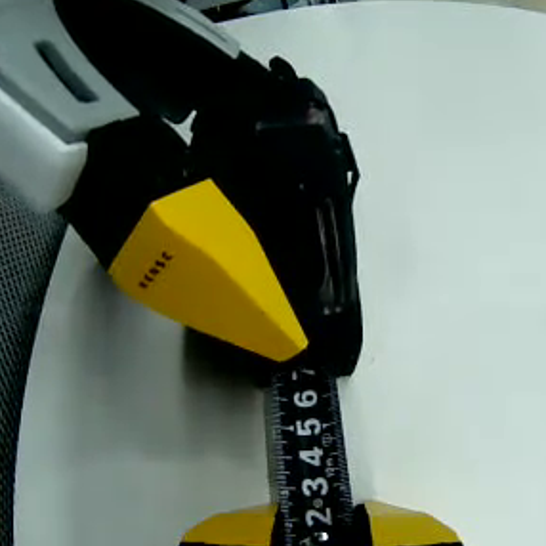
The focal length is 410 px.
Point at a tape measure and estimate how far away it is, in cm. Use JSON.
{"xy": [310, 480], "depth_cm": 11.6}
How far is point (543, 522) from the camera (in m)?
0.113
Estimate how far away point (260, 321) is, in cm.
9.6
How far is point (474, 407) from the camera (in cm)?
13.9
